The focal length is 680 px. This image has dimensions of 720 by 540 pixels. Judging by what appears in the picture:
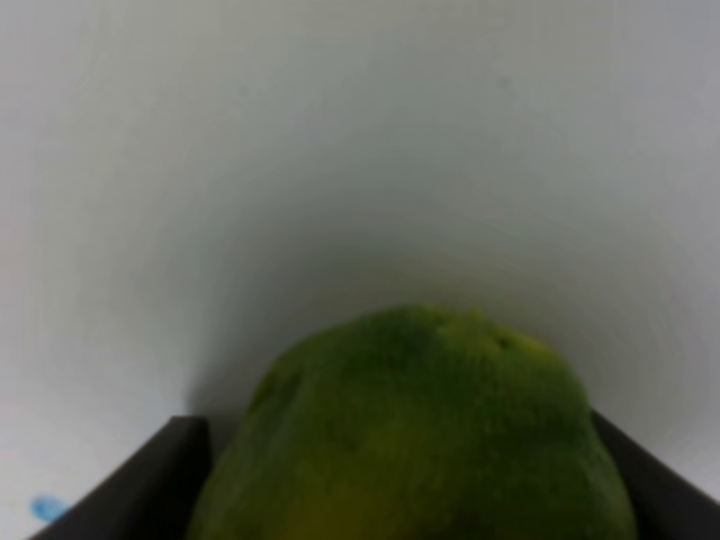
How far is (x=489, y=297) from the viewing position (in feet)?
0.387

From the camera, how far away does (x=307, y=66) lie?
10.8 cm

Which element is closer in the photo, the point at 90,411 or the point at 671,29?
the point at 671,29

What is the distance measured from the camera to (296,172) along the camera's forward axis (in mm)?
113

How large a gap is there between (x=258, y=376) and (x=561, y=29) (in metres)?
0.078

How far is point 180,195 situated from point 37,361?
4.4cm

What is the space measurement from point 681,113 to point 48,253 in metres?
0.108

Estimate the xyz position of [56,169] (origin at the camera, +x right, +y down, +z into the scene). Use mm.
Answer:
(-51, -18, 115)

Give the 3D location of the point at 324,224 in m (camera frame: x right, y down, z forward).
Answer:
(-0.006, -0.009, 0.116)

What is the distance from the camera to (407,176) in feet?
0.368

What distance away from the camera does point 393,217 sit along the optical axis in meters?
0.114

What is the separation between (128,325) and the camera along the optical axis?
12.4 cm

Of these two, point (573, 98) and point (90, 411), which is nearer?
point (573, 98)

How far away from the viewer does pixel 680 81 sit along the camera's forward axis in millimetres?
105

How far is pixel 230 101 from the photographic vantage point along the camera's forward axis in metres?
0.110

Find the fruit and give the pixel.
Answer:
(416, 440)

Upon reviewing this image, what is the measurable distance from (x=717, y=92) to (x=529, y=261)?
38 millimetres
